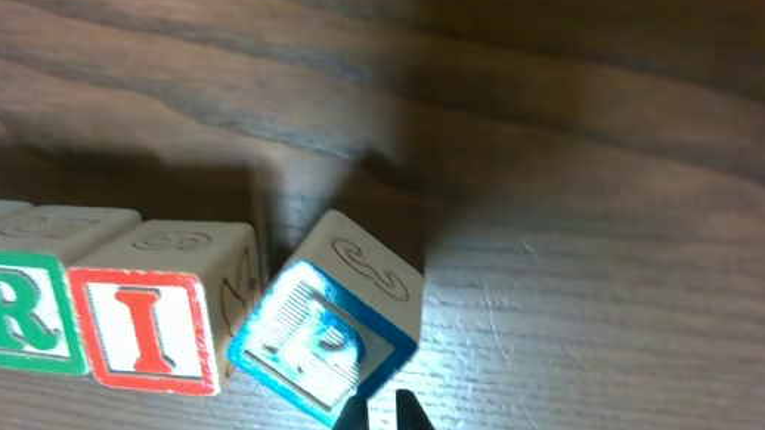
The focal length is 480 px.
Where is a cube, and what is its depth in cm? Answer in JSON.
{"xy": [167, 287], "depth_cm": 9.4}
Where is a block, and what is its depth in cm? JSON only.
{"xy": [324, 342], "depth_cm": 9.4}
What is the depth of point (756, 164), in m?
0.099
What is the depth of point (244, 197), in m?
0.117
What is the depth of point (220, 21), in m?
0.102
